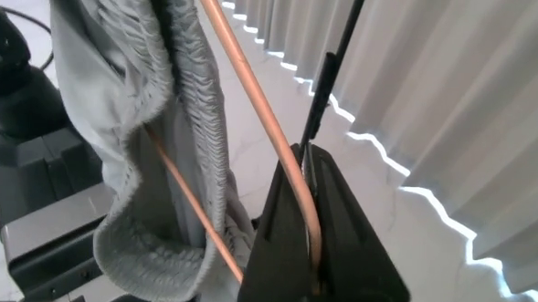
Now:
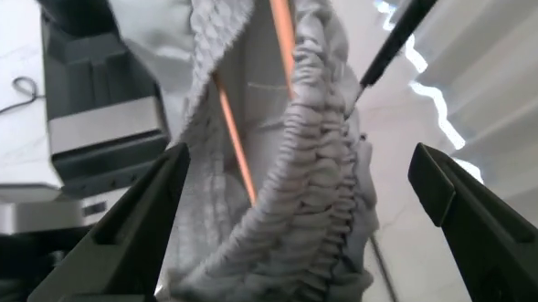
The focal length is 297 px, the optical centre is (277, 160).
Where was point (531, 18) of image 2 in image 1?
[418, 61]
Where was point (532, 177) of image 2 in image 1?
[474, 183]
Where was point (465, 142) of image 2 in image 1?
[409, 170]
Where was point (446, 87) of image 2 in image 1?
[376, 129]
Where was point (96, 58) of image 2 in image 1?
[50, 155]
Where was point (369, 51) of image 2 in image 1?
[303, 116]
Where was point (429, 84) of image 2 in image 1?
[362, 132]
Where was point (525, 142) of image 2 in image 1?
[456, 155]
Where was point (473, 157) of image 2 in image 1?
[420, 181]
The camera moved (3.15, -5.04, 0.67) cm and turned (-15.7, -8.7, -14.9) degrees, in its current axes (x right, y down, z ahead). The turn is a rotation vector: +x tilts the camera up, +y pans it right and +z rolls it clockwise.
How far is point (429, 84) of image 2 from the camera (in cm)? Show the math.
In image 1: (362, 132)
Lens distortion: small
Without the rotation = (362, 132) rotated by (15.7, 8.7, 14.9) degrees = (436, 75)
Disparity in y = 75 - 84 = -9 px, too small to triangulate
Estimated depth ~ 141.7 cm
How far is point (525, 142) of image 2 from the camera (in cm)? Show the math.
In image 1: (456, 155)
Lens distortion: too large to triangulate
Estimated depth ~ 107.0 cm
